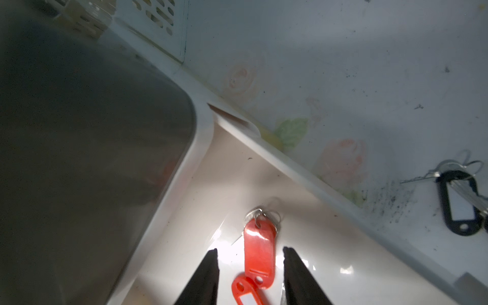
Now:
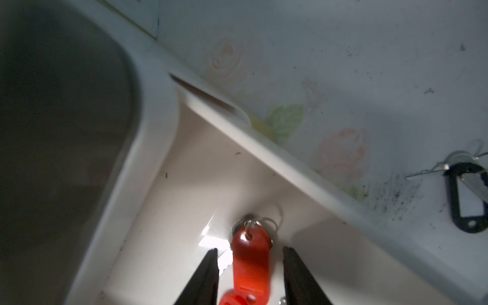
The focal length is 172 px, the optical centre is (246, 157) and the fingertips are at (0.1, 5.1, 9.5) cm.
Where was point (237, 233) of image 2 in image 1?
[247, 223]
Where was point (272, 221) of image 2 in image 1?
[277, 213]
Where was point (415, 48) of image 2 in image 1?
[405, 70]
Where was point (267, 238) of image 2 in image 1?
[272, 227]
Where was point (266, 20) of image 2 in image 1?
[276, 48]
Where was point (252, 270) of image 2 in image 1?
[259, 255]
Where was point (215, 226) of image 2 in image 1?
[230, 217]
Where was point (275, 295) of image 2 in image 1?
[279, 277]
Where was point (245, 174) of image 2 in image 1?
[255, 175]
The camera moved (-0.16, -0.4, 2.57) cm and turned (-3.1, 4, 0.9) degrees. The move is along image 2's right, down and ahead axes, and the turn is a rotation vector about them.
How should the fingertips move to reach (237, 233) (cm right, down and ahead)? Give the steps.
Same point in image 1: (247, 223)
Lens distortion: small
Without the rotation = (247, 223) rotated by (3.1, -4, -0.9) degrees = (236, 213)
Disparity in y = 213 − 233 = -20 px
Pixels from centre = 213 − 157 = 56 px
Depth = (focal length × move down − pixels from centre × move ahead) ÷ disparity = (172 × (-0.4) − 56 × 2.57) ÷ (-20) = (-68.8 − 143.92) ÷ (-20) = -212.72 ÷ (-20) = 10.6 cm
Right of the camera ≈ -0.6 cm
Down from the camera ≈ 4.4 cm
Offset = (right, down, depth) − fingertips = (-0.6, 4.4, 10.6) − (0.1, 5.1, 9.5) = (-0.7, -0.7, 1.1) cm
Between the fingers? maybe
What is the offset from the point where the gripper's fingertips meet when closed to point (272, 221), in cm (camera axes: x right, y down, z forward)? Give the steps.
Same point in image 1: (277, 213)
Lens distortion: small
Without the rotation = (277, 213) rotated by (3.1, -4, -0.9) degrees = (265, 202)
Disparity in y = 202 − 221 = -19 px
Pixels from centre = 202 − 157 = 45 px
Depth = (focal length × move down − pixels from centre × move ahead) ÷ disparity = (172 × (-0.4) − 45 × 2.57) ÷ (-19) = (-68.8 − 115.65) ÷ (-19) = -184.45 ÷ (-19) = 9.7 cm
Right of the camera ≈ 1.5 cm
Down from the camera ≈ 3.3 cm
Offset = (right, down, depth) − fingertips = (1.5, 3.3, 9.7) − (0.1, 5.1, 9.5) = (1.4, -1.8, 0.2) cm
Between the fingers? maybe
